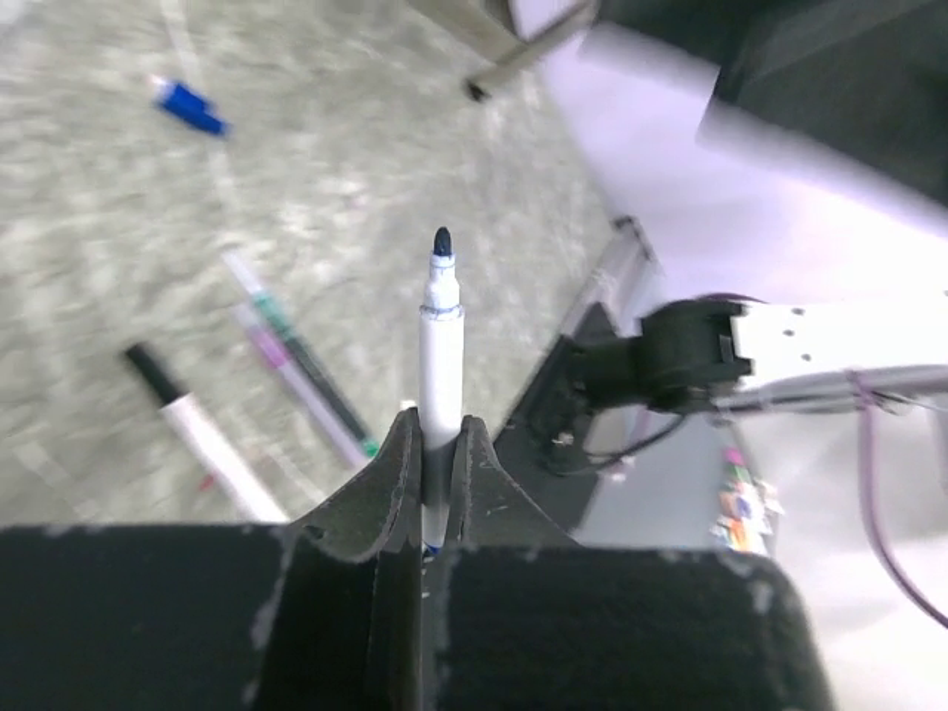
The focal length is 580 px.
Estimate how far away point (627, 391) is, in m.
0.50
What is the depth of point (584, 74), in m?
0.67
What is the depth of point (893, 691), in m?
1.12
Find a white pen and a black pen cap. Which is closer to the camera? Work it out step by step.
White pen: pixel (442, 311), depth ≈ 11.0 cm
Black pen cap: pixel (139, 356), depth ≈ 25.9 cm
Comparison: 11.0 < 25.9
Closer: white pen
